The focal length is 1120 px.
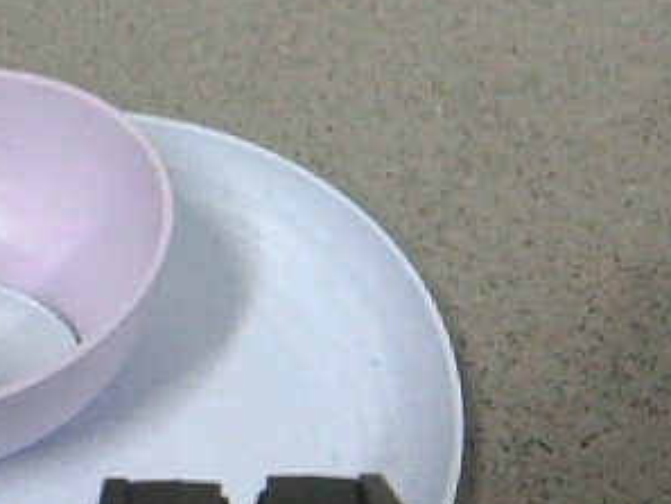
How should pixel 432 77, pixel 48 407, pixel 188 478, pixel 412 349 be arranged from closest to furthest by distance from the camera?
pixel 48 407
pixel 188 478
pixel 412 349
pixel 432 77

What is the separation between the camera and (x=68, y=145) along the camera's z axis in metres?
0.332

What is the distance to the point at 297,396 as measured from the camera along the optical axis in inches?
12.66

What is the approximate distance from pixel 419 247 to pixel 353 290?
1.85 inches

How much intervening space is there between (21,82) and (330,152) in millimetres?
124

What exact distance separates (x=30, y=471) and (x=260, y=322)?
3.23 inches

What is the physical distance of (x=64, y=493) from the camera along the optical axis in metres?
0.293

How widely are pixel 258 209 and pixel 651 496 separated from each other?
0.143 m

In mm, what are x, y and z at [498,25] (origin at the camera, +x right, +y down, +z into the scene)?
(68, -95, 478)

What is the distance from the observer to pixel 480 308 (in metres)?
0.360

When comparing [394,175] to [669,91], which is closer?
[394,175]

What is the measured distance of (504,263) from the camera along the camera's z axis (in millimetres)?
376

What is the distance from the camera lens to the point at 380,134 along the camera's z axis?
42.0 cm

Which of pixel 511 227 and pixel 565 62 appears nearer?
pixel 511 227

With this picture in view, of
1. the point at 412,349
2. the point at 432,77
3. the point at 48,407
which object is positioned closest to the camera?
the point at 48,407

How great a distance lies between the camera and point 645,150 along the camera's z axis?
0.426 m

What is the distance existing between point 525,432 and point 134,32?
0.770 ft

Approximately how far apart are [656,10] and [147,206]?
0.928 feet

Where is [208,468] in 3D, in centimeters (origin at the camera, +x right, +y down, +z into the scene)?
(-3.4, 5.9, 30.2)

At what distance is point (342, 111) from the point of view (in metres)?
0.428

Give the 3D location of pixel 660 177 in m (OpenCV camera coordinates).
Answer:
(0.116, -0.027, 0.415)

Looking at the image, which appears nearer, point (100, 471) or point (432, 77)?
point (100, 471)

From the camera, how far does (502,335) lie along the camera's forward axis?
353 millimetres
